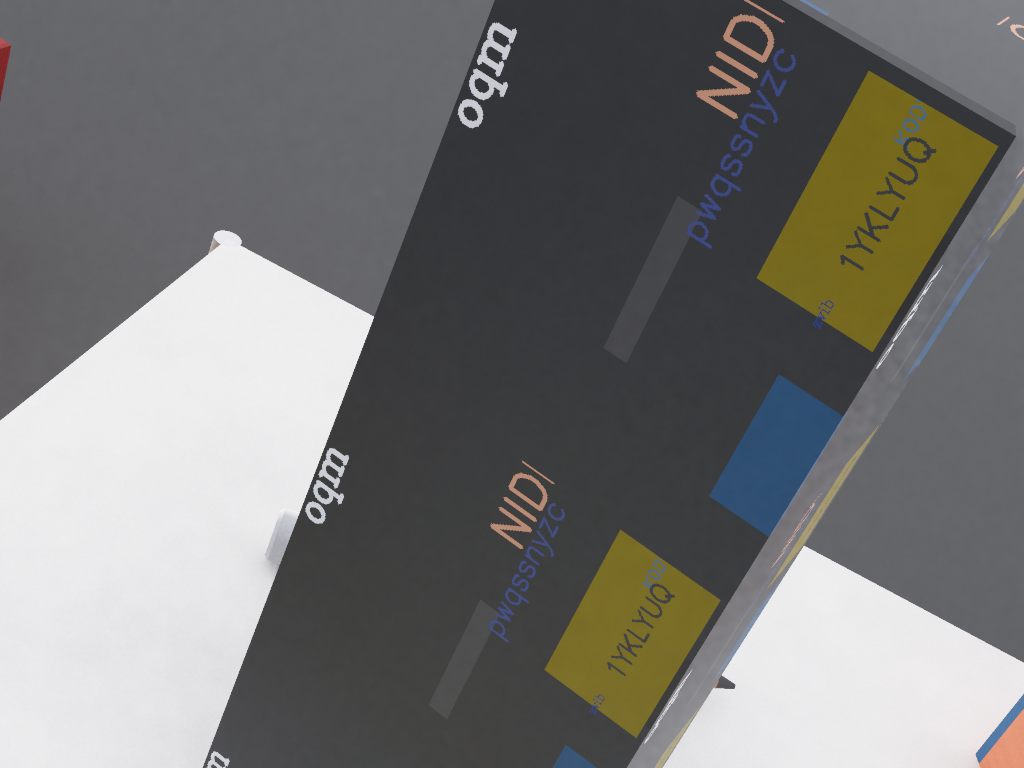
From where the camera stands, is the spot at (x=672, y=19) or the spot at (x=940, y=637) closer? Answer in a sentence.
Out of the spot at (x=672, y=19) and the spot at (x=940, y=637), closest to the camera is the spot at (x=672, y=19).
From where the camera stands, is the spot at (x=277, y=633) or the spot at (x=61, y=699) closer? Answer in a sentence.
Out of the spot at (x=277, y=633) and the spot at (x=61, y=699), closest to the camera is the spot at (x=277, y=633).
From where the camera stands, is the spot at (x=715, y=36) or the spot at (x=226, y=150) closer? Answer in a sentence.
Out of the spot at (x=715, y=36) and the spot at (x=226, y=150), closest to the camera is the spot at (x=715, y=36).
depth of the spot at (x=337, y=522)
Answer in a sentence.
The distance from the camera to the spot at (x=337, y=522) comes out to 259 mm.
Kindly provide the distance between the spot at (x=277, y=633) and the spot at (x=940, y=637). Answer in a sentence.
Measured point to point, the spot at (x=277, y=633) and the spot at (x=940, y=637) are 254 mm apart.
